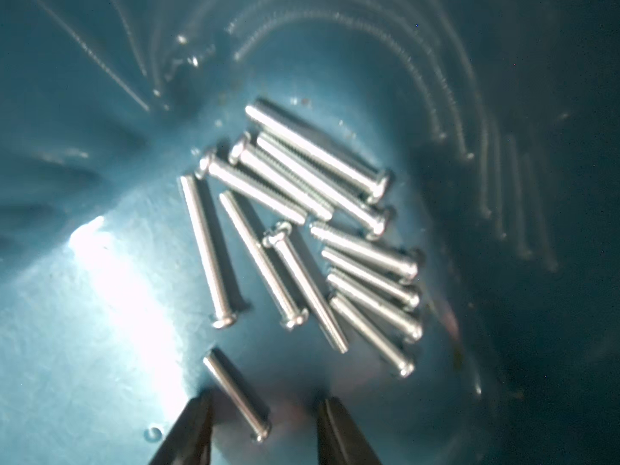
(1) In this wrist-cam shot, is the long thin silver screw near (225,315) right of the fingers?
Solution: no
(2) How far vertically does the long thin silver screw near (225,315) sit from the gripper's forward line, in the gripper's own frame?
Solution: up: 0.031 m
